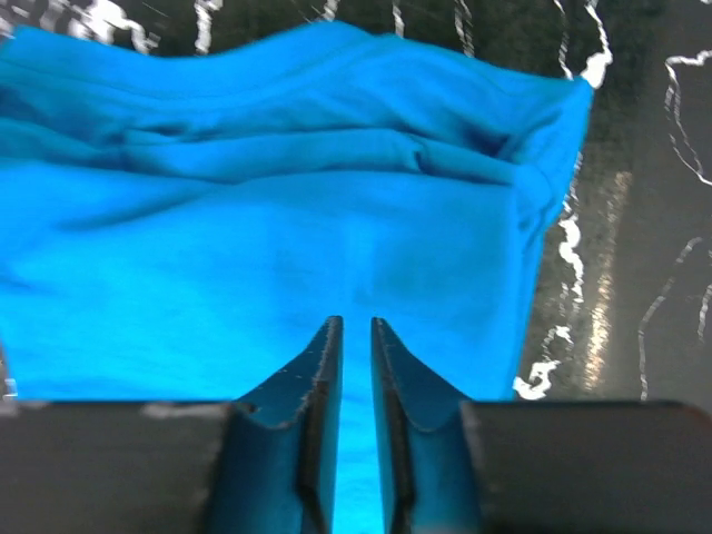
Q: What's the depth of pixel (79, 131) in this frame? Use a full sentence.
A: Pixel (79, 131) has a depth from the camera of 18.0cm.
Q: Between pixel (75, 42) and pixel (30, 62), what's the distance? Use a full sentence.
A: The Euclidean distance from pixel (75, 42) to pixel (30, 62) measures 2.1cm.
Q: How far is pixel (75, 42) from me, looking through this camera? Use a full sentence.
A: The distance between the camera and pixel (75, 42) comes out to 17.4cm.
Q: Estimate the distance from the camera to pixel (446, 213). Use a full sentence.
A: Along the camera's viewing axis, pixel (446, 213) is 14.5cm out.
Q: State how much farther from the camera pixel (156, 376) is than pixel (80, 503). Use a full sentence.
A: The additional distance from the camera to pixel (156, 376), beyond pixel (80, 503), is 16.1cm.
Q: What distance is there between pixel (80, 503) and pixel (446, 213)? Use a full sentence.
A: Taking depth into account, pixel (80, 503) and pixel (446, 213) are 12.9cm apart.
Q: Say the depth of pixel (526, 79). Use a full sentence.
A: The distance from the camera to pixel (526, 79) is 15.4cm.
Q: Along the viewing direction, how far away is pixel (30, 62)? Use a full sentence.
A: The camera sees pixel (30, 62) at a depth of 17.7cm.
